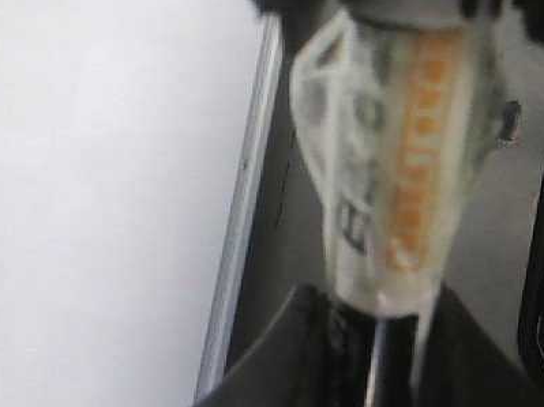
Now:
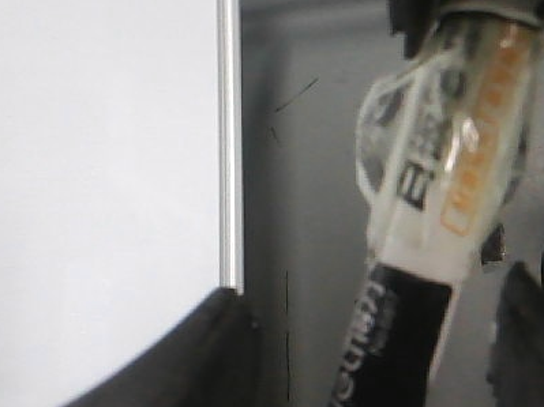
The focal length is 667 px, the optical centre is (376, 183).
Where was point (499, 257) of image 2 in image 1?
[510, 138]
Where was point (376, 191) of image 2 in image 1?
moved
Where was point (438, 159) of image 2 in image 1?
moved
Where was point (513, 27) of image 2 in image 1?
moved
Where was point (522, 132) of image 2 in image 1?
moved
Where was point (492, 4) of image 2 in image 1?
moved
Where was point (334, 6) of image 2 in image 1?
out of view
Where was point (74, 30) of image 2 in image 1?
out of view
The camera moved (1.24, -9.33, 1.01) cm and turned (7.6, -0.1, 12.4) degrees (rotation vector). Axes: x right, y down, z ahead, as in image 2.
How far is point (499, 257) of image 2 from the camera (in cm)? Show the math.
Same point in image 1: (510, 138)
Lens distortion: small
With the camera's turn undone = (510, 138) rotated by (-7.6, 0.1, -12.4) degrees = (508, 198)
Disparity in y = 198 − 257 = -59 px
Pixels from centre = 198 − 183 = 15 px
Depth = (focal length × move down − pixels from centre × move ahead) ÷ disparity = (667 × (-9.33) − 15 × 1.01) ÷ (-59) = (-6223.11 − 15.15) ÷ (-59) = -6238.26 ÷ (-59) = 105.7 cm
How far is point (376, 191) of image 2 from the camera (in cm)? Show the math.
Same point in image 1: it moved, so can't triangulate
Depth by eye ≈ 10.2 cm
